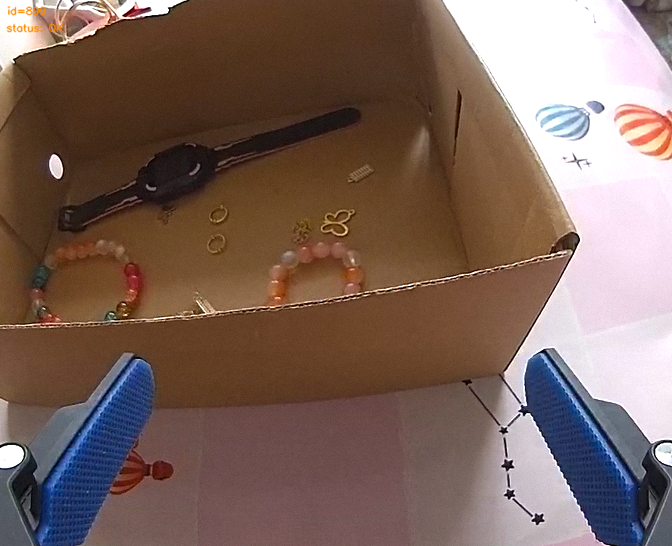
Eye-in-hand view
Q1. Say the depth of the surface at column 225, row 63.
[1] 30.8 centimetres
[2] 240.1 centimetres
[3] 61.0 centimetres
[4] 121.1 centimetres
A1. 1

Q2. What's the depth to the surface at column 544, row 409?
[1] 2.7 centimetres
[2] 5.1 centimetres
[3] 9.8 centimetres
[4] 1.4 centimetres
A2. 3

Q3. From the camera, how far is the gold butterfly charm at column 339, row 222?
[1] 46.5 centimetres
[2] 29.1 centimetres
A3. 2

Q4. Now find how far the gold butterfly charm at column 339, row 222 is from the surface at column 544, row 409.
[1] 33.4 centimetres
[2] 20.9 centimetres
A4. 2

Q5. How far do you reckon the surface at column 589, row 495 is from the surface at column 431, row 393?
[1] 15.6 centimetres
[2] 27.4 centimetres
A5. 1

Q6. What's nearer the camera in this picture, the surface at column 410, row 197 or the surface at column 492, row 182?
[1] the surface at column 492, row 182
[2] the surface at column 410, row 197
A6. 1

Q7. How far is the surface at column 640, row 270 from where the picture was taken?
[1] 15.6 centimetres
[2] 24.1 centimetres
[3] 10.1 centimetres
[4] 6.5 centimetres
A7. 2

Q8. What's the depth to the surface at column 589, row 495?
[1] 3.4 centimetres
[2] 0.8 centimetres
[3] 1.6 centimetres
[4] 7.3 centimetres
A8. 4

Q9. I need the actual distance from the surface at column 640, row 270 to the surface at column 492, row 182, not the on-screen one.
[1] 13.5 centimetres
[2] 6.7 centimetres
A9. 1

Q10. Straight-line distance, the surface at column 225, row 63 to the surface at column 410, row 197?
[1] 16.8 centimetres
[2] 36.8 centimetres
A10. 1

